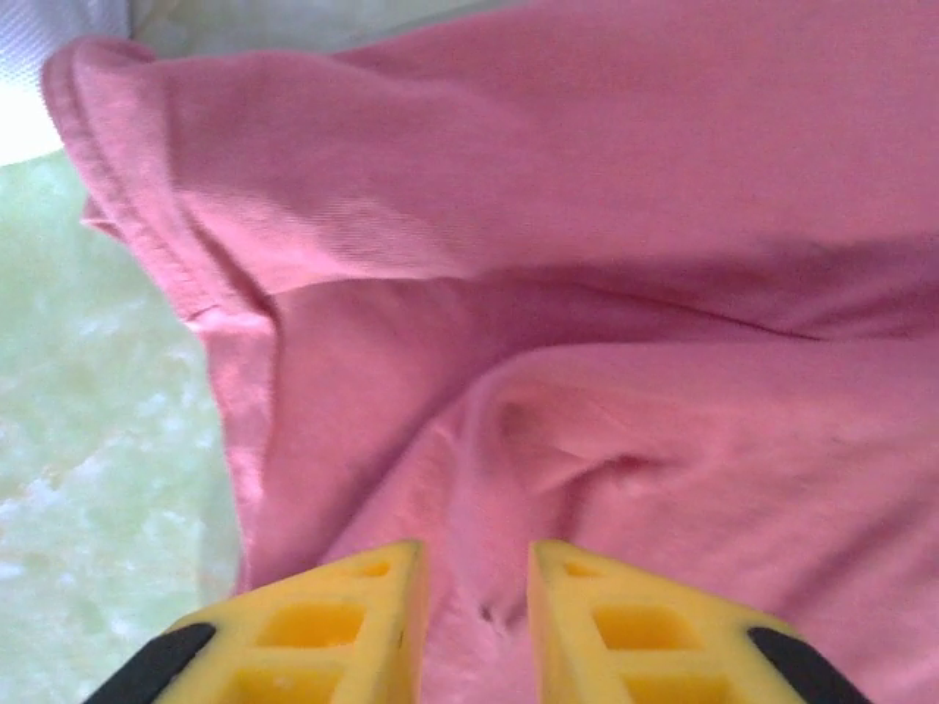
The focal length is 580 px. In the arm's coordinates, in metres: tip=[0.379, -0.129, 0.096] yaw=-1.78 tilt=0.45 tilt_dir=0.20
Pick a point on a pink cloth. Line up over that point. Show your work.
Pink cloth: at (587, 294)
Spot straight below the gripper: (523, 433)
Offset right in the picture ≈ 0.016 m
Offset up in the picture ≈ 0.039 m
Picture right, in the arm's axes = (cos(yaw), sin(yaw)) = (cos(-1.78), sin(-1.78)) = (-0.208, -0.978)
Picture up, in the arm's axes = (-sin(yaw), cos(yaw)) = (0.978, -0.208)
Move = offset right · picture right + offset up · picture up = 0.016 · (-0.208, -0.978) + 0.039 · (0.978, -0.208) = (0.035, -0.024) m
Target = tip + move = (0.379, -0.129) + (0.035, -0.024) = (0.414, -0.153) m
Distance to move = √(0.035² + (-0.024)²) = 0.042 m
Lined up to begin with (within 0.02 m)? 0.042 ≥ 0.02, so no
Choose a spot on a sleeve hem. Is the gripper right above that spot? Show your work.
Sleeve hem: at (162, 235)
Spot straight below the gripper: (523, 433)
Offset right in the picture ≈ -0.101 m
Offset up in the picture ≈ 0.054 m
Picture right, in the arm's axes = (cos(yaw), sin(yaw)) = (cos(-1.78), sin(-1.78)) = (-0.208, -0.978)
Picture up, in the arm's axes = (-sin(yaw), cos(yaw)) = (0.978, -0.208)
Move = offset right · picture right + offset up · picture up = -0.101 · (-0.208, -0.978) + 0.054 · (0.978, -0.208) = (0.074, 0.088) m
Target = tip + move = (0.379, -0.129) + (0.074, 0.088) = (0.453, -0.041) m
Distance to move = √(0.074² + 0.088²) = 0.115 m
Lined up (within 0.02 m)? 0.115 ≥ 0.02, so no
